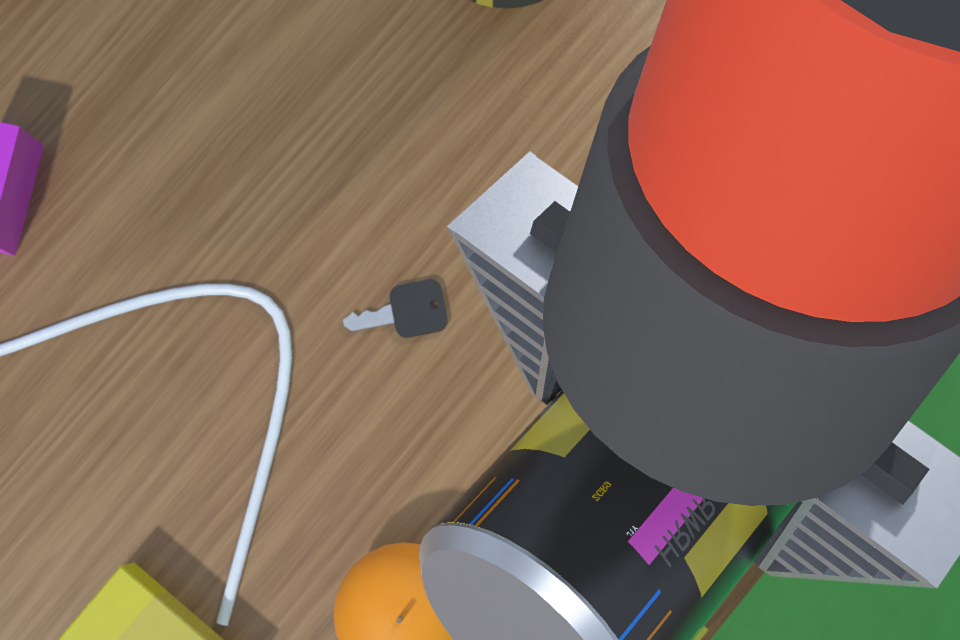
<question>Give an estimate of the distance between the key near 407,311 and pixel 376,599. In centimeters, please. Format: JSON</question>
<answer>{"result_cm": 13.8}</answer>
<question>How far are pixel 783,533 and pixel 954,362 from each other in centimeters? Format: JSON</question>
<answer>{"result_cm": 114.9}</answer>
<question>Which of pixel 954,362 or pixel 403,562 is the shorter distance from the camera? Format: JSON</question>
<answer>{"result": "pixel 403,562"}</answer>
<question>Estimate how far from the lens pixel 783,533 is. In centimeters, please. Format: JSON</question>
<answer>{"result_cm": 35.8}</answer>
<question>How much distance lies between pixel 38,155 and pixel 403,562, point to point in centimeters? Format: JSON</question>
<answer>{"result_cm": 25.8}</answer>
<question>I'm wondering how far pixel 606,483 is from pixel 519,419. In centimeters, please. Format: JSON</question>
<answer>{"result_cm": 34.6}</answer>
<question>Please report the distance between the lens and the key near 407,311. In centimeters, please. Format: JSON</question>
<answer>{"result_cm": 70.5}</answer>
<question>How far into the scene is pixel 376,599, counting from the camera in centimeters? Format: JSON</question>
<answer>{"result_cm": 64.0}</answer>
